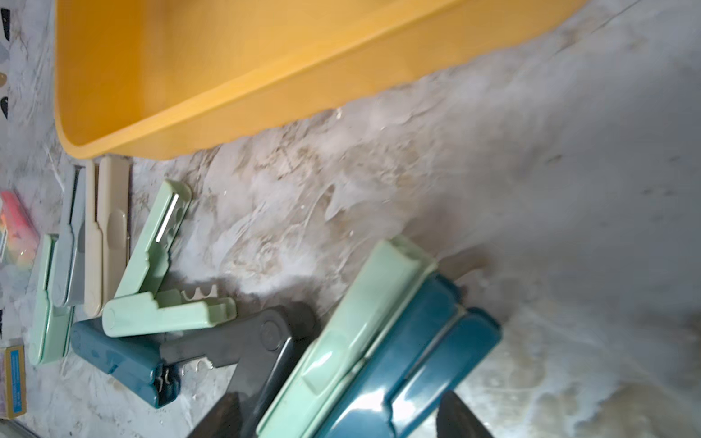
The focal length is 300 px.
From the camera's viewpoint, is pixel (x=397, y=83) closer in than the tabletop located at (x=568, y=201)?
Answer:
no
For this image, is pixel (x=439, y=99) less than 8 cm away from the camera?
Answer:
no
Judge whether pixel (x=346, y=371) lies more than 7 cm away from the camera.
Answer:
yes
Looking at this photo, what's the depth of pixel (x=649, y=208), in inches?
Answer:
4.9 in from the camera.
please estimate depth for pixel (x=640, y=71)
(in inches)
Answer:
Somewhere near 5.1 in.
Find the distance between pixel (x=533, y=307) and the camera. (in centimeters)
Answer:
About 14.0 cm.
